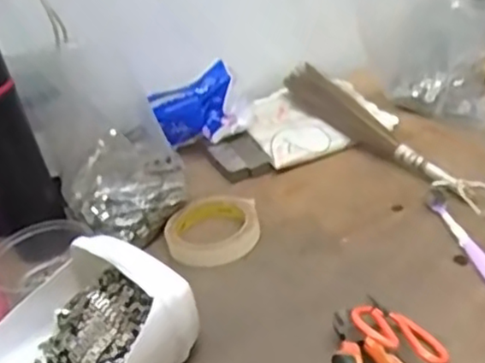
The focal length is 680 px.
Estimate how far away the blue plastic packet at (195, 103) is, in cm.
83.8
